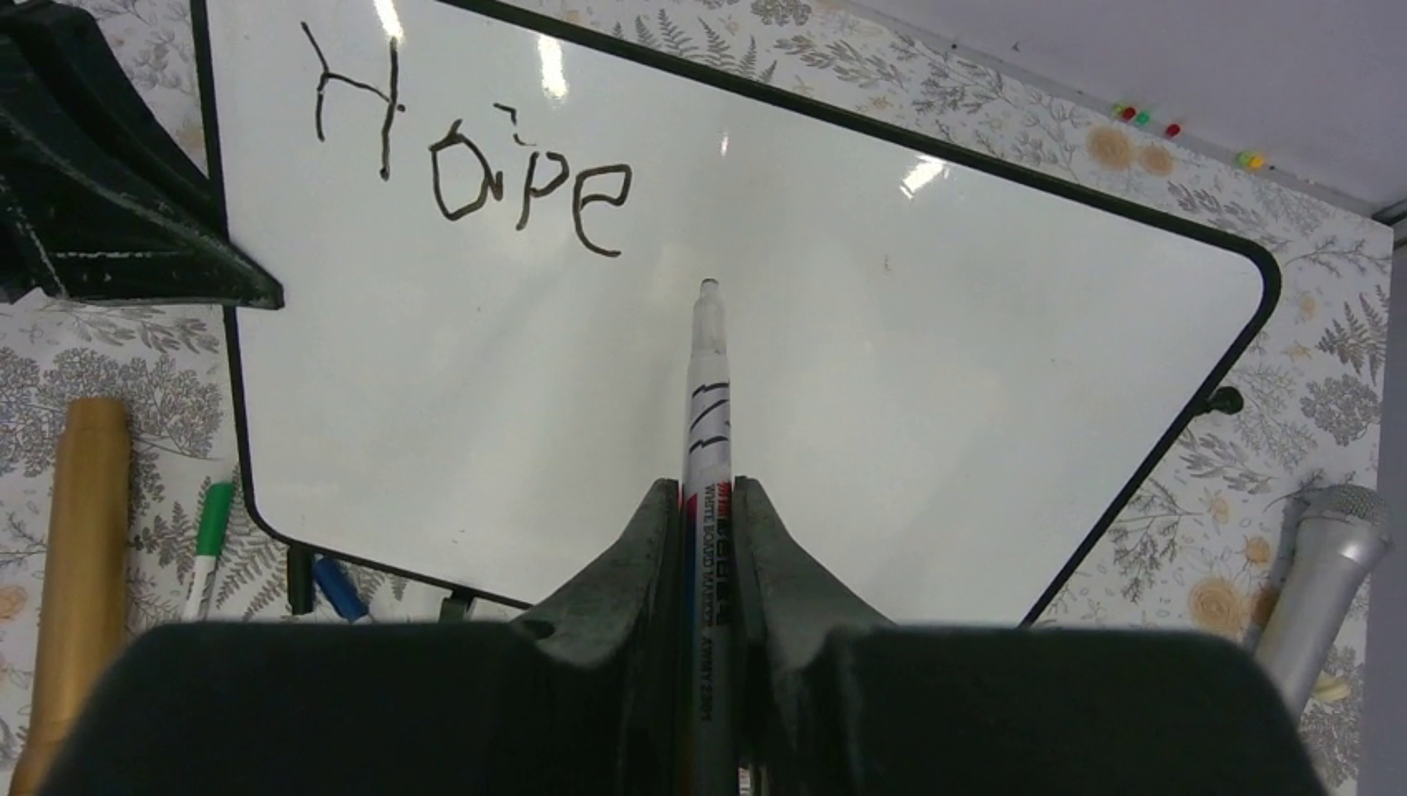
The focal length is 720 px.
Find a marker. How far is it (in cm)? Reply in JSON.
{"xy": [221, 490], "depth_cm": 41.6}
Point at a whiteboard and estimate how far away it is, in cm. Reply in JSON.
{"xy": [989, 322], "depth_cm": 28.9}
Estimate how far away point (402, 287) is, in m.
0.305
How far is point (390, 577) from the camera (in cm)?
42.1
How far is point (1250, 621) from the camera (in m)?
0.484
